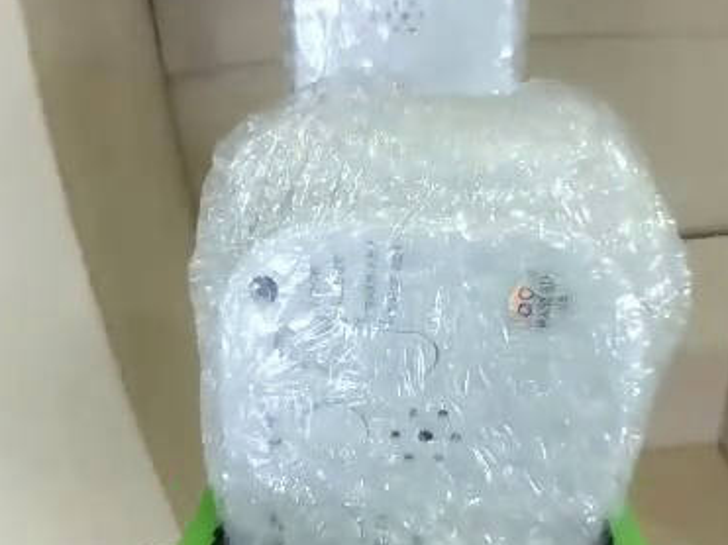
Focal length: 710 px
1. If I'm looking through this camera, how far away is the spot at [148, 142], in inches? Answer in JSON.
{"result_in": 9.9}
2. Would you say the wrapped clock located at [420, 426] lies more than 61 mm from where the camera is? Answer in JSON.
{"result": true}
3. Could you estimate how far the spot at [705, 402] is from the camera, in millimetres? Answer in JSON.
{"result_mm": 337}
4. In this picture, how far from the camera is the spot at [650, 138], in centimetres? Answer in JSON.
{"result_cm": 28.1}
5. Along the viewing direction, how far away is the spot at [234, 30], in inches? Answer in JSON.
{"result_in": 10.5}
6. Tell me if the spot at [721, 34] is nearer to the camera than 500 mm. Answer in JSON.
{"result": true}
